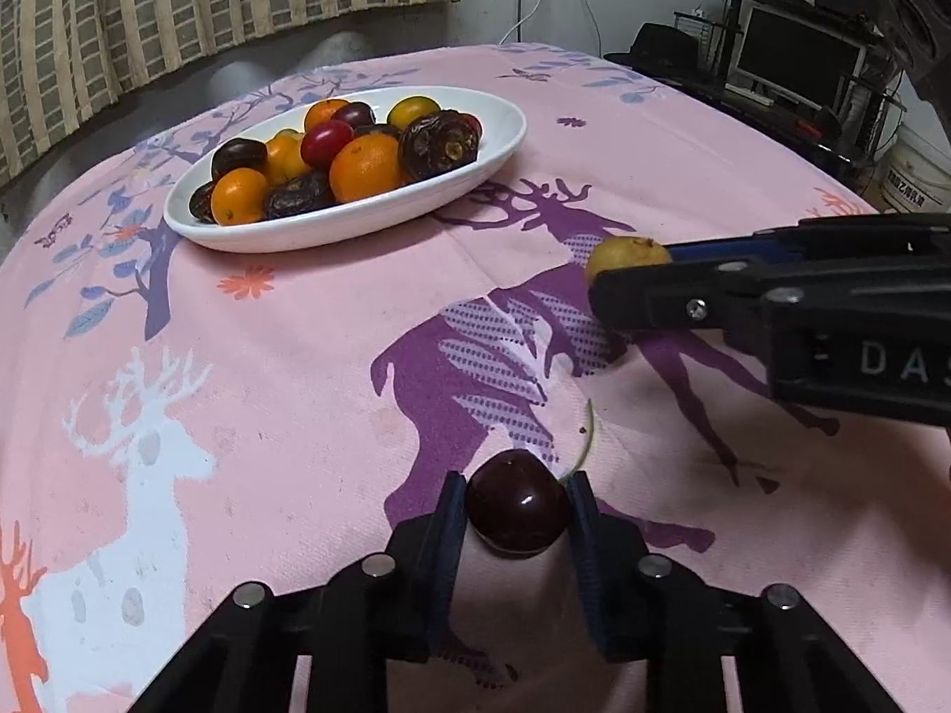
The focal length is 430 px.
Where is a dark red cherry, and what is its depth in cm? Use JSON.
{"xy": [519, 511], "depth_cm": 10.3}
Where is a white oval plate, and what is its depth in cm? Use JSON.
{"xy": [500, 130], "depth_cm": 26.7}
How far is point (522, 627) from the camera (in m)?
0.105
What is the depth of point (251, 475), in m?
0.127
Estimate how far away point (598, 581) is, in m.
0.074
